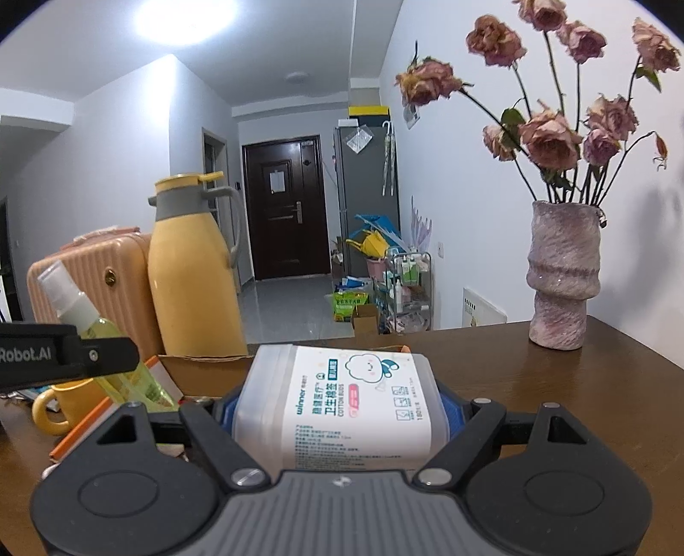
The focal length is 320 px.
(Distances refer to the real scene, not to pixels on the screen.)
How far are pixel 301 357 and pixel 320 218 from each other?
4.59 m

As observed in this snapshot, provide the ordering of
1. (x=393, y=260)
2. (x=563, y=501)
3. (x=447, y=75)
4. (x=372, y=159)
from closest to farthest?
(x=563, y=501)
(x=447, y=75)
(x=393, y=260)
(x=372, y=159)

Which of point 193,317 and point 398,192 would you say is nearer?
point 193,317

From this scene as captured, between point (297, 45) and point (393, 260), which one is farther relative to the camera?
point (297, 45)

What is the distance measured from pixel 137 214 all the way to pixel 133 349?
293.6cm

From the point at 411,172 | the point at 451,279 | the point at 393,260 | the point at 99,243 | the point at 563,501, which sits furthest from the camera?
the point at 411,172

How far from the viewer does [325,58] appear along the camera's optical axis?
268.7cm

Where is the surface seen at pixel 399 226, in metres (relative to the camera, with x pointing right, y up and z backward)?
(0.526, 0.776, -2.898)

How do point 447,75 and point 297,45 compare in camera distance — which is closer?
point 447,75

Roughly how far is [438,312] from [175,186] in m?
1.76

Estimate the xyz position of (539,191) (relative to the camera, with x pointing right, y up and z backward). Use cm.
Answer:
(58.1, 34.8, -76.6)

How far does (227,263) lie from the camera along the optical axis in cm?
46.4

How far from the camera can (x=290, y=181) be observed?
436.6 centimetres

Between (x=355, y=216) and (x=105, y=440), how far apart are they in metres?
2.94

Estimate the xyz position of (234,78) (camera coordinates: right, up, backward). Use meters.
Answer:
(-1.278, 2.715, -2.865)

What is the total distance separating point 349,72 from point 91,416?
3858mm

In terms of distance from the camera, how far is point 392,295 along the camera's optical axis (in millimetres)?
2176

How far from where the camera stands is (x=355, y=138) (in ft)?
8.79

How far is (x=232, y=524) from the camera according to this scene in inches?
1.63

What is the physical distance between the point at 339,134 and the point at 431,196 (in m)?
1.39

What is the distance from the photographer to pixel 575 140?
9.41 inches

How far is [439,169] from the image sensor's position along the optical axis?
1629mm

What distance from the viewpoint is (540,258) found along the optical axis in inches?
17.09
